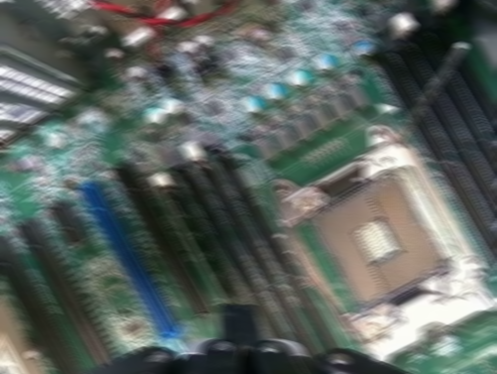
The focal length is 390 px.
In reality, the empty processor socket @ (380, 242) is 1.9 inches wide.
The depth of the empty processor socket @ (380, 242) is 7.9 inches.
